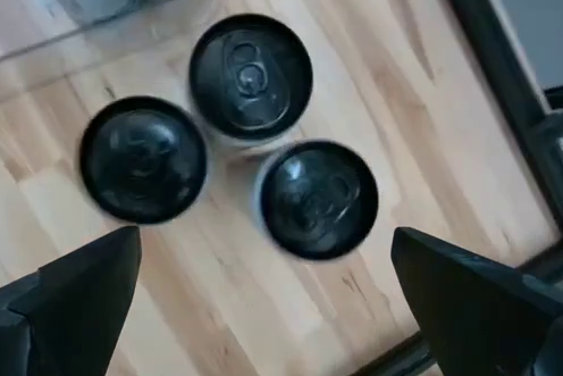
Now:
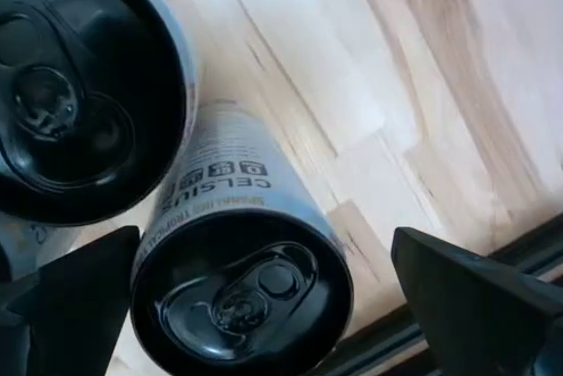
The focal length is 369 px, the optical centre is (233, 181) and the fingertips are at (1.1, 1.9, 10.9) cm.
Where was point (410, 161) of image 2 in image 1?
[394, 215]
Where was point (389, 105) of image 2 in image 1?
[380, 172]
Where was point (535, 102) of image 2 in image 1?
[476, 183]
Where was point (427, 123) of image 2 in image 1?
[404, 187]
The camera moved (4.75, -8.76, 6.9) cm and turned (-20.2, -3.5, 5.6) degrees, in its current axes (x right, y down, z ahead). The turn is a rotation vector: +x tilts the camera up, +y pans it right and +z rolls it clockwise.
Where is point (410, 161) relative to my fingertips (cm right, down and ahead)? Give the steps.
In image 1: (394, 215)
Lens distortion: small
Corrected for the turn = (394, 215) rotated by (20.2, 3.5, -5.6) degrees = (425, 63)
Parallax in y = 63 - 161 = -98 px
Pixels from centre = 63 - 181 = -118 px
Depth = (focal length × move down - pixels from centre × move ahead) / parallax = (369 × (-8.76) - (-118) × 6.9) / (-98) = (-3232.44 - (-814.2)) / (-98) = -2418.24 / (-98) = 24.7 cm
Right of the camera = (x - centre x) × depth / focal length = (410 - 233) × 24.7 / 369 = 11.8 cm
Down from the camera = (y - centre y) × depth / focal length = (161 - 181) × 24.7 / 369 = -1.3 cm
From the fingertips = (right, down, depth) - fingertips = (11.8, -1.3, 24.7) - (1.1, 1.9, 10.9) = (10.7, -3.2, 13.8) cm
If I closed now, would that point be between the fingertips? no
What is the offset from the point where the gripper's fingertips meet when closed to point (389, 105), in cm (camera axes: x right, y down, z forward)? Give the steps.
In image 1: (380, 172)
Lens distortion: small
Corrected for the turn = (380, 172) rotated by (20.2, 3.5, -5.6) degrees = (412, 15)
Parallax in y = 15 - 105 = -90 px
Pixels from centre = 15 - 181 = -166 px
Depth = (focal length × move down - pixels from centre × move ahead) / parallax = (369 × (-8.76) - (-166) × 6.9) / (-90) = (-3232.44 - (-1145.4)) / (-90) = -2087.04 / (-90) = 23.2 cm
Right of the camera = (x - centre x) × depth / focal length = (389 - 233) × 23.2 / 369 = 9.8 cm
Down from the camera = (y - centre y) × depth / focal length = (105 - 181) × 23.2 / 369 = -4.8 cm
From the fingertips = (right, down, depth) - fingertips = (9.8, -4.8, 23.2) - (1.1, 1.9, 10.9) = (8.7, -6.7, 12.3) cm
If I closed now, would that point be between the fingertips? no
